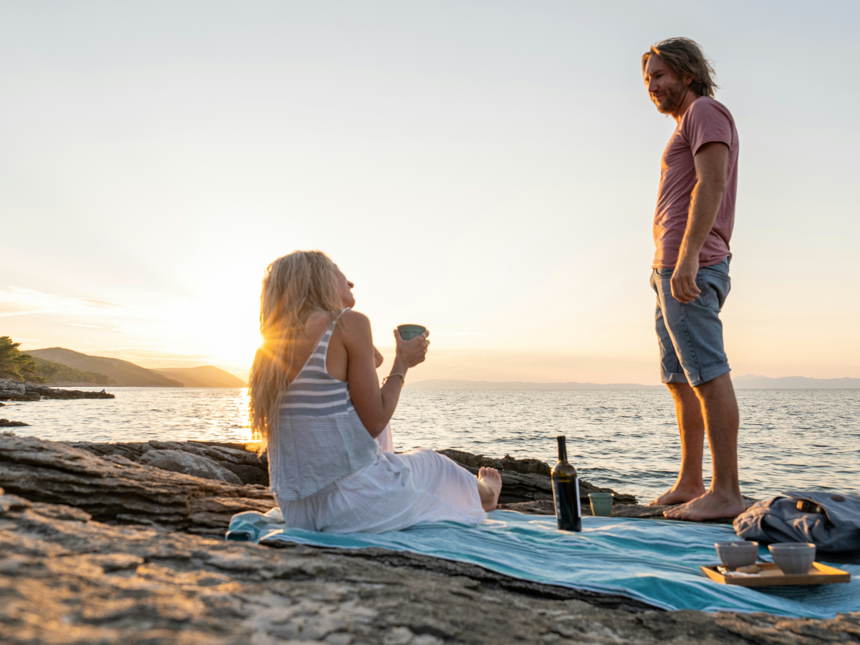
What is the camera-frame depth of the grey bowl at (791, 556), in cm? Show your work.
Edges: (767, 548), (815, 548)
True size across the line of sight ≈ 21.1 cm
Apparent size = 815 − 767 = 48 px
Focal length ≈ 590 px
Depth = focal length × true size ÷ apparent size = 590 × 21.1 ÷ 48 = 259.4 cm
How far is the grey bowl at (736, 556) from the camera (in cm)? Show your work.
Edges: (715, 549), (758, 549)
True size across the line of sight ≈ 19.7 cm
Apparent size = 758 − 715 = 43 px
Depth = focal length × true size ÷ apparent size = 590 × 19.7 ÷ 43 = 270.3 cm
